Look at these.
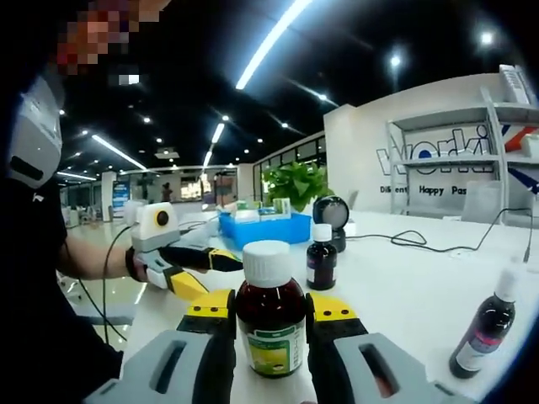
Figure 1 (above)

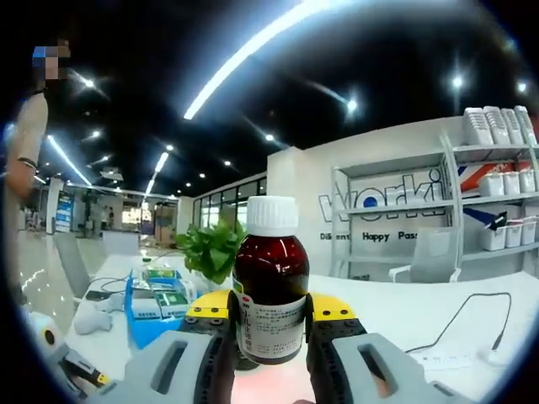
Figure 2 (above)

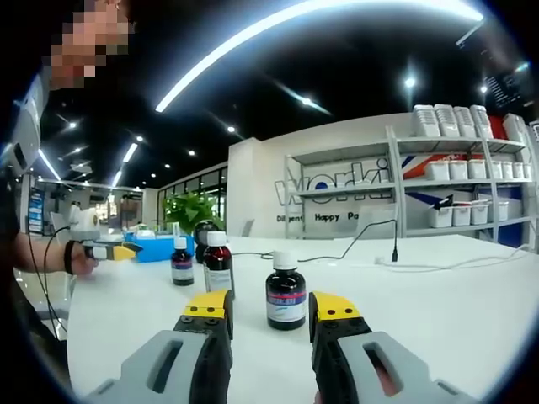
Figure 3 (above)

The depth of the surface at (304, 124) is 305 centimetres.
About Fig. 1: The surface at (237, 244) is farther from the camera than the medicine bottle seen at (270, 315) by 39 centimetres.
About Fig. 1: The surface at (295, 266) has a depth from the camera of 35 centimetres.
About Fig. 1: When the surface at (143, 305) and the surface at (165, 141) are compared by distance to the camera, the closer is the surface at (143, 305).
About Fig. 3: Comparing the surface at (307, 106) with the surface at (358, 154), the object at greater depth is the surface at (307, 106).
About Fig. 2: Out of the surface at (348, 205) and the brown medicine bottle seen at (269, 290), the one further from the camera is the surface at (348, 205).
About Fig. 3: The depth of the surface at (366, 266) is 42 centimetres.
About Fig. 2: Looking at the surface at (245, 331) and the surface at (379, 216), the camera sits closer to the surface at (245, 331).
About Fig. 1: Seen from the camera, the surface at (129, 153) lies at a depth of 449 centimetres.
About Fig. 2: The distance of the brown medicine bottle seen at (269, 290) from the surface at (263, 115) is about 293 centimetres.
